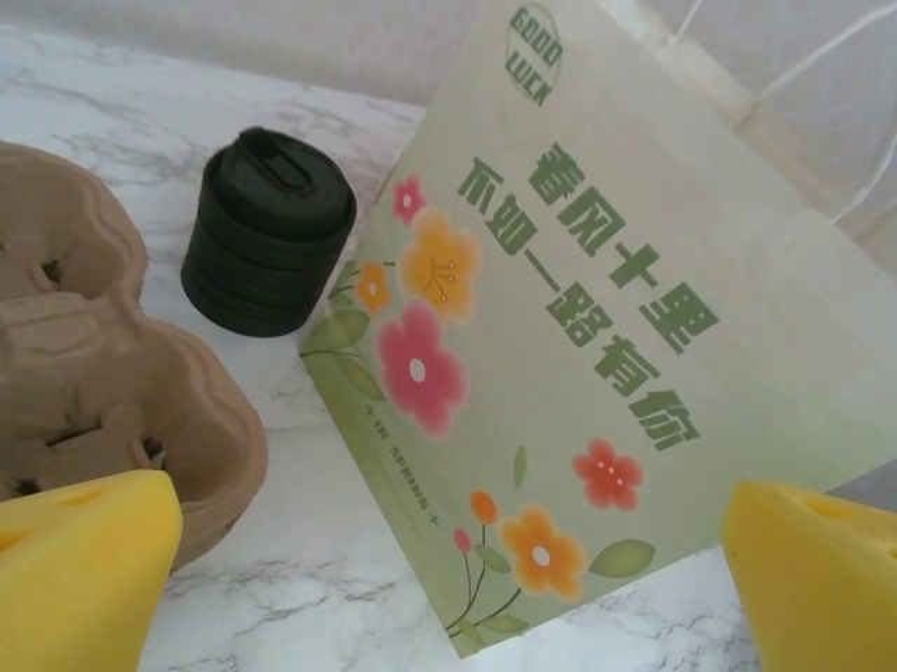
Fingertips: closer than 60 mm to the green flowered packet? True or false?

False.

